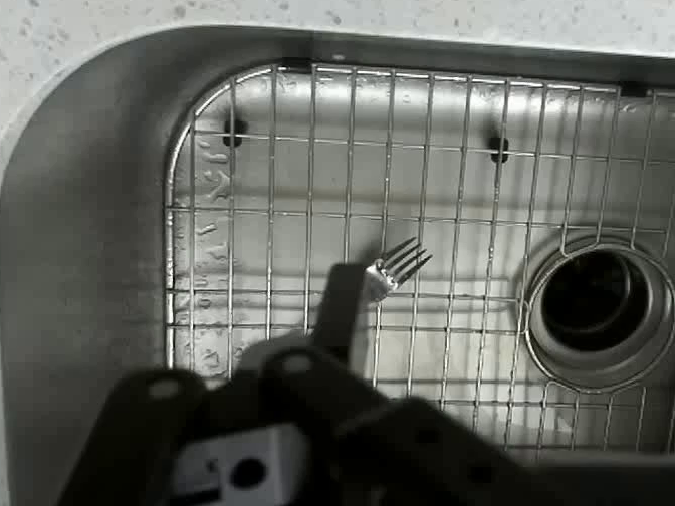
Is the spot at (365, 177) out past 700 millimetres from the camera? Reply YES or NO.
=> NO
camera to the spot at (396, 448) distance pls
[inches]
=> Roughly 3.5 inches from the viewpoint.
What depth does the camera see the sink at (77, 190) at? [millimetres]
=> Somewhere near 405 millimetres.
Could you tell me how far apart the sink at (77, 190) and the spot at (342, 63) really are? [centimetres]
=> Looks like 19.1 centimetres.
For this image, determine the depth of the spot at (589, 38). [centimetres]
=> Approximately 28.5 centimetres.
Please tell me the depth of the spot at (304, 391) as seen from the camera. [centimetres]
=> About 11.2 centimetres.
